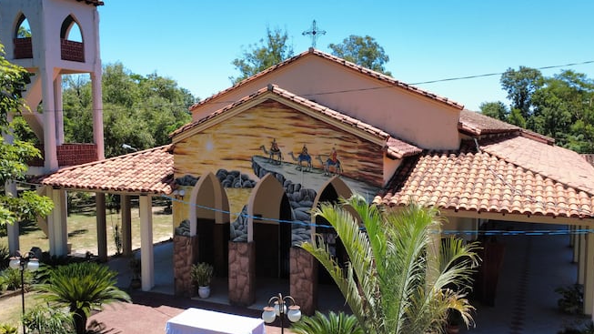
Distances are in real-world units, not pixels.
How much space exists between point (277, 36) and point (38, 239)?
31566 millimetres

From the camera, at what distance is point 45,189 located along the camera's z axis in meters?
19.4

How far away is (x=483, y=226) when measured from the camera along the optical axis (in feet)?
66.3

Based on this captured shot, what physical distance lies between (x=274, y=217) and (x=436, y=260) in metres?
9.73

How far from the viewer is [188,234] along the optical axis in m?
16.0

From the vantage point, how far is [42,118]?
1968 cm

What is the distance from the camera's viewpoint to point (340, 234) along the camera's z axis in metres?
8.56

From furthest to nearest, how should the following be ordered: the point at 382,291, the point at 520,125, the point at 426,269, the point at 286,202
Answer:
the point at 520,125, the point at 286,202, the point at 426,269, the point at 382,291

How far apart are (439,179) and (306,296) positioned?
4.92 m

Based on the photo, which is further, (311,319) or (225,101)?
(225,101)

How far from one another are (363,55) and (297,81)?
144 ft

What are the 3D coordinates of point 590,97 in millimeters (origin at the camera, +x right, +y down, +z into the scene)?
(35161, -8281, 59952)

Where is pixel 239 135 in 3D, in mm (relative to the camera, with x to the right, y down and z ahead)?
(-1649, -917, 14806)

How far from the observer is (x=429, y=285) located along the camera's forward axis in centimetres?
889

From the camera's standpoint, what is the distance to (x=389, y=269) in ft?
27.5

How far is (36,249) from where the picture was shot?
19.9m

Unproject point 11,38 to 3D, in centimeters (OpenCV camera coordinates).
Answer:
(-1050, -472, 1926)

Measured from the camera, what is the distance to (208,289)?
626 inches

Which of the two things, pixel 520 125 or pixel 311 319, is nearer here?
pixel 311 319

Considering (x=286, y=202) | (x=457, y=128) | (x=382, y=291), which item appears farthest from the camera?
(x=286, y=202)

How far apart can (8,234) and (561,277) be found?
21153 millimetres

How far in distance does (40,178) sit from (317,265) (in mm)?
10727

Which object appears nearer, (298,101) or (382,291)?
(382,291)
